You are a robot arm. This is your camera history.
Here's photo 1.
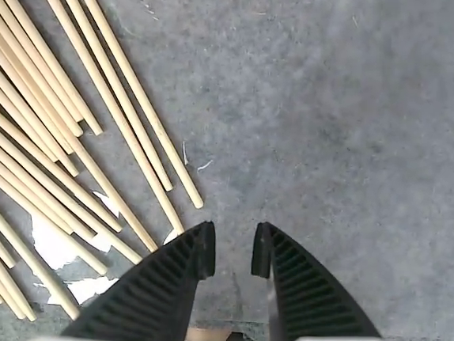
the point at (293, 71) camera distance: 21.1 centimetres.
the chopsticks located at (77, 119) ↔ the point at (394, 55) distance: 19.1 centimetres.
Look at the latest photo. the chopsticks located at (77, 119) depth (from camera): 21.5 centimetres.
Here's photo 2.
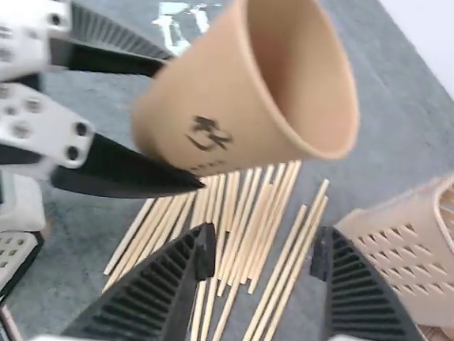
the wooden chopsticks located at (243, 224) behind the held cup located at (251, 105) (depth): 24.5 centimetres.
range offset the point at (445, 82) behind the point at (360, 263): 37.3 centimetres.
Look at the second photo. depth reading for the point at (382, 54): 47.3 centimetres.
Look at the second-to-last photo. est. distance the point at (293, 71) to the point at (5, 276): 22.1 centimetres.
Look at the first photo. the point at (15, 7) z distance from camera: 20.6 centimetres.
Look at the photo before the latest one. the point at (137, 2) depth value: 20.6 centimetres.
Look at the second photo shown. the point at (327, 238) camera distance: 11.8 centimetres.
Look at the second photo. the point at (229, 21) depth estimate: 10.3 centimetres.
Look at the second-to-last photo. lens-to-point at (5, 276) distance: 23.2 centimetres.
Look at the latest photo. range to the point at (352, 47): 46.3 centimetres.
